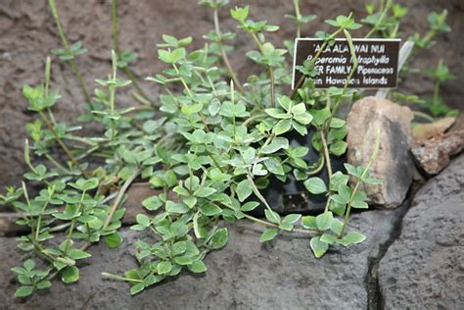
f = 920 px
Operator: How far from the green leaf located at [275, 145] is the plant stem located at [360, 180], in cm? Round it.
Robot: approximately 8 centimetres
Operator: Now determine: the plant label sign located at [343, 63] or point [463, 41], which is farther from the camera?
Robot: point [463, 41]
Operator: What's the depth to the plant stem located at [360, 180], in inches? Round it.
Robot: approximately 31 inches
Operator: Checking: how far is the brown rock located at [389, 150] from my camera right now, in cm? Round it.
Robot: approximately 86 centimetres
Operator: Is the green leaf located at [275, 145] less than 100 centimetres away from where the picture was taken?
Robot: yes
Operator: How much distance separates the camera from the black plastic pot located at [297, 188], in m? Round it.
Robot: approximately 0.85 metres
